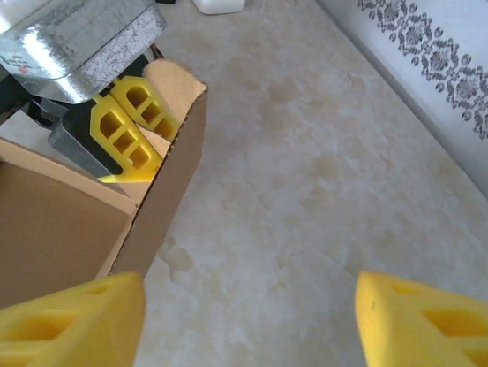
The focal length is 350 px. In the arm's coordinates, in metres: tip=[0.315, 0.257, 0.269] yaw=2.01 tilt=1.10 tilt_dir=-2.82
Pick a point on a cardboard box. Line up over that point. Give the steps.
Cardboard box: pixel (49, 230)
Where the gripper would land: below the image
Gap right in the image: about -0.137 m
Gap up in the image: about 0.112 m
Image right, in the arm's axes = (cos(yaw), sin(yaw)) = (cos(2.01), sin(2.01)) = (-0.425, 0.905)
Image up, in the arm's axes = (-sin(yaw), cos(yaw)) = (-0.905, -0.425)
Move = gap right * image right + gap up * image up = -0.137 * (-0.425, 0.905) + 0.112 * (-0.905, -0.425) = (-0.043, -0.172) m
Target = tip + move = (0.315, 0.257) + (-0.043, -0.172) = (0.272, 0.085) m
Length of the move = sqrt((-0.043)^2 + (-0.172)^2) = 0.177 m
Lined up already (within 0.02 m)? 0.177 >= 0.02, so no
